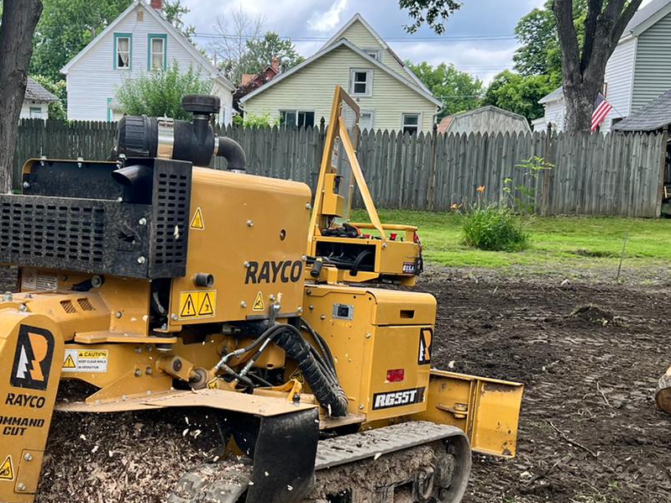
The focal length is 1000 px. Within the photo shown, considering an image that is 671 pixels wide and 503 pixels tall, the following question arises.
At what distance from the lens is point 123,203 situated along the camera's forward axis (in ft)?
13.8

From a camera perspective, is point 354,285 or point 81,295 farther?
point 354,285

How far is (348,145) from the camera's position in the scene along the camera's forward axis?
6.76 m

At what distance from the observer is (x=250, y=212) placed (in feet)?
15.8

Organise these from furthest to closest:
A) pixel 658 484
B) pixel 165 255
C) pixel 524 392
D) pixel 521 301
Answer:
pixel 521 301 > pixel 524 392 > pixel 658 484 > pixel 165 255

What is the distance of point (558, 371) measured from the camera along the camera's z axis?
988cm

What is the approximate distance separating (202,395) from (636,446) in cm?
454

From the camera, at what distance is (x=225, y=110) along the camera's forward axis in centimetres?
5103

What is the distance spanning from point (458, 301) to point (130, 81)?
3203 cm

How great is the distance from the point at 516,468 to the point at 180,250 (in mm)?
3640

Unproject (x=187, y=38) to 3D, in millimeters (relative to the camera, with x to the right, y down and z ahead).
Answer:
(-7609, -10918, 51392)

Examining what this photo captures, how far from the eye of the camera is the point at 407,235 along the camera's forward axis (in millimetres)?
7070

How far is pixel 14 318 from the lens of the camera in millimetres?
3690

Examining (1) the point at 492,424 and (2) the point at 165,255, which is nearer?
(2) the point at 165,255

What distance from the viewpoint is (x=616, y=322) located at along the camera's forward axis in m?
12.3

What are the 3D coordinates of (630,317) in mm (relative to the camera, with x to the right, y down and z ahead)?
(3609, 834, 12767)

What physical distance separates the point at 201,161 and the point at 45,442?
166 centimetres

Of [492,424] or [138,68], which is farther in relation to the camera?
[138,68]

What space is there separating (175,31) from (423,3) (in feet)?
71.9

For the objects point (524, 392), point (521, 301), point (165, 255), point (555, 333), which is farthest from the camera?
point (521, 301)

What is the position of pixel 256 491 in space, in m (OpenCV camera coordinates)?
(-0.32, 0.98, 4.00)

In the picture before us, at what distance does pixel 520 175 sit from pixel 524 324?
14627mm

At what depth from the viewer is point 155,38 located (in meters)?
49.9
